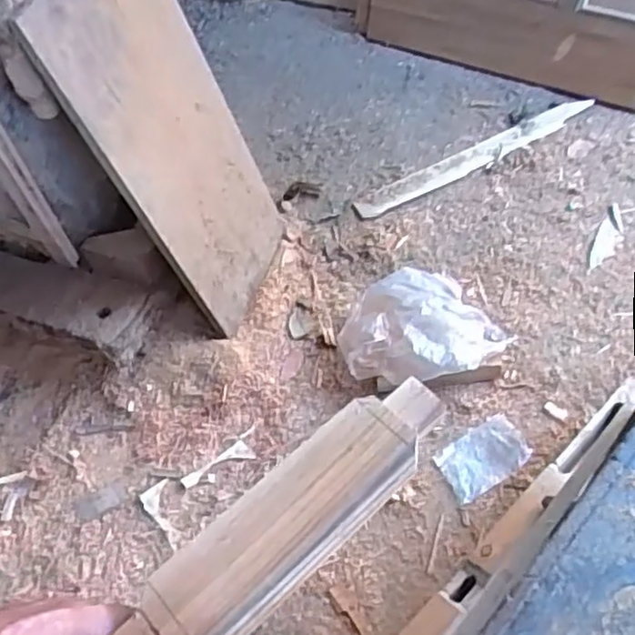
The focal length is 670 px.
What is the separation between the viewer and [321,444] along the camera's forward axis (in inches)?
15.28

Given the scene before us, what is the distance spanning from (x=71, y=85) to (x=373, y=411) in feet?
1.90

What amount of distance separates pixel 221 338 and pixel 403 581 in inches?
17.69

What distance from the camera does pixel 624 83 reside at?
1.28 meters

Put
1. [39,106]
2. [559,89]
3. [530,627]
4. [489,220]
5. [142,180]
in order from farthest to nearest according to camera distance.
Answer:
[559,89], [489,220], [142,180], [39,106], [530,627]

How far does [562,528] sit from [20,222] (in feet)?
2.59

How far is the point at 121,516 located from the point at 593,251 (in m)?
0.84

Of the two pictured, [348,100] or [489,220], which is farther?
[348,100]

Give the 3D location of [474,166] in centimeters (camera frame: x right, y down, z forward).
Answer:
(29.5, -28.4, 126.1)

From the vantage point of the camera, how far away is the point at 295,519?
365 mm

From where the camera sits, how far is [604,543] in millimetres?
379

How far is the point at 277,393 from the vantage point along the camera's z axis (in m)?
1.01

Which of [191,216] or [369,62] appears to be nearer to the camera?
[191,216]

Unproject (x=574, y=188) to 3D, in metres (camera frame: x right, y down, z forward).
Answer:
(0.458, -0.229, 1.198)

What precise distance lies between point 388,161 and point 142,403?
654 mm

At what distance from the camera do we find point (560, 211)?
1.18 m

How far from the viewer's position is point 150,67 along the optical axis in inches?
34.20

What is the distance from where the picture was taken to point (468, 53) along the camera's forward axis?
1.42 m

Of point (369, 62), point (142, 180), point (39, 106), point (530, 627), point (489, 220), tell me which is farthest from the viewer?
point (369, 62)

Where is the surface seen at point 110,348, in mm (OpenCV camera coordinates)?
(-298, 45, 969)

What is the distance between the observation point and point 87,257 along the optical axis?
1010mm

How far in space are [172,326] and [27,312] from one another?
0.719 feet
